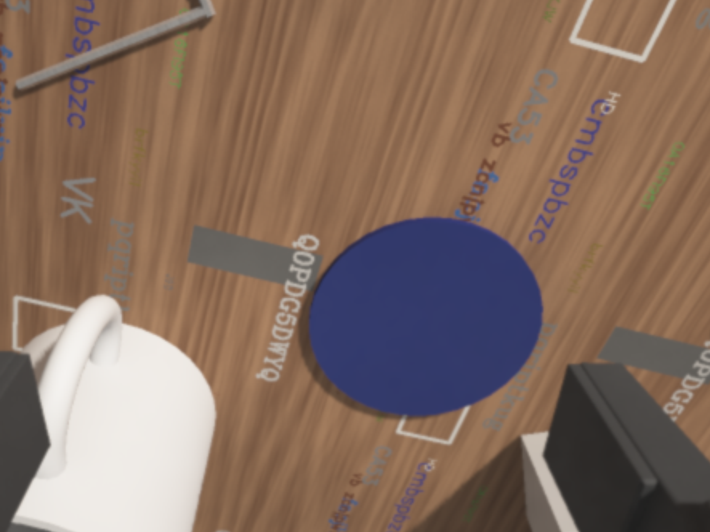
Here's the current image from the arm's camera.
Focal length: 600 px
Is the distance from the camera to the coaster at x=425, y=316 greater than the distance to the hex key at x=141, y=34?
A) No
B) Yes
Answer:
B
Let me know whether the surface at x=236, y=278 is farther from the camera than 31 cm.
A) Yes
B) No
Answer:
B
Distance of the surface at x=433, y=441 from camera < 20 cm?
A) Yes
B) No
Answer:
B
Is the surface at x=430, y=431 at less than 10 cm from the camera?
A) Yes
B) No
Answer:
B
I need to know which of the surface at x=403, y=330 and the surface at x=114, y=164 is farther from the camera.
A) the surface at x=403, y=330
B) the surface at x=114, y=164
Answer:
A
